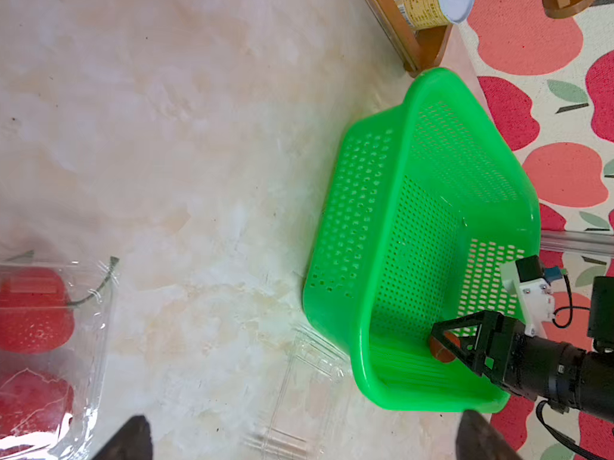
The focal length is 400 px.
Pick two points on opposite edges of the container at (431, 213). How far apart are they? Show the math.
Real size: about 26.9 cm
Edges: (391, 408), (461, 81)
Size in the image = sqrt((461 - 391)^2 + (408 - 81)^2) = 334 px
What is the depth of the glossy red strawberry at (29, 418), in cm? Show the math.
Real size: about 3.8 cm
Edges: (26, 368), (31, 446)
Size in the image = sqrt((31 - 26)^2 + (446 - 368)^2) = 78 px
Depth = focal length * real size / size in the image = 400 * 3.8 / 78 = 19.5 cm
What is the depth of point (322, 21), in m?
0.367
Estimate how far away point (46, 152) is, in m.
0.222
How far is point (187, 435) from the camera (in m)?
0.295
